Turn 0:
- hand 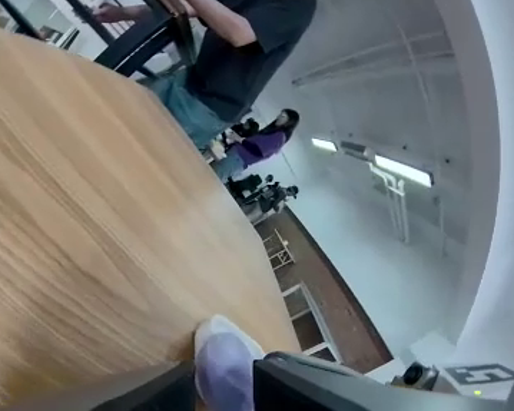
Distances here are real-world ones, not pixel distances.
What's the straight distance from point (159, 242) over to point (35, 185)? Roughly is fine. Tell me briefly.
Straight line: 12 cm.
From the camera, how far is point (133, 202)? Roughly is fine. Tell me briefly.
About 19 cm.
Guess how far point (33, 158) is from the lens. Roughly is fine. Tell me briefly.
Roughly 10 cm.
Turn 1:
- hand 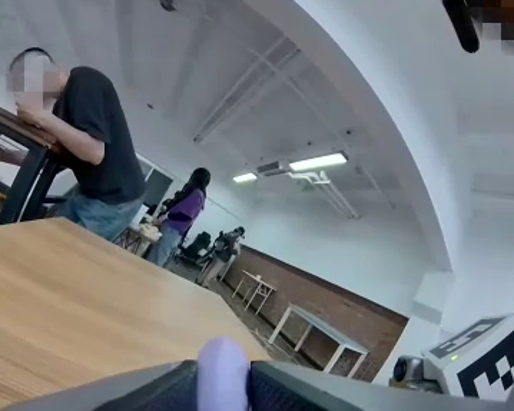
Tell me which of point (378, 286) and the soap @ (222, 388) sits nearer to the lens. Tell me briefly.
the soap @ (222, 388)
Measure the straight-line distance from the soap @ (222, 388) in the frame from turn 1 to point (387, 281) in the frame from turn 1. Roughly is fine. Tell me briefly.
Roughly 377 cm.
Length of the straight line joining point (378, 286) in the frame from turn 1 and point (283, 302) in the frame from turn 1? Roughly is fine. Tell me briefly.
approx 201 cm
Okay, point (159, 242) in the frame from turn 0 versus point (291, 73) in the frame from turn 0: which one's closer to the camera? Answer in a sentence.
Point (159, 242) in the frame from turn 0 is closest.
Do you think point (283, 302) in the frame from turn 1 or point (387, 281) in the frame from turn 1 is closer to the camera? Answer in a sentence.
Point (387, 281) in the frame from turn 1 is nearer the lens.
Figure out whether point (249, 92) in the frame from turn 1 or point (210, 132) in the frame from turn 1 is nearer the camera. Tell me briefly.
Point (249, 92) in the frame from turn 1, it seems.
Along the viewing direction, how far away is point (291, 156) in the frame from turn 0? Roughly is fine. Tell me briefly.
Roughly 625 cm.
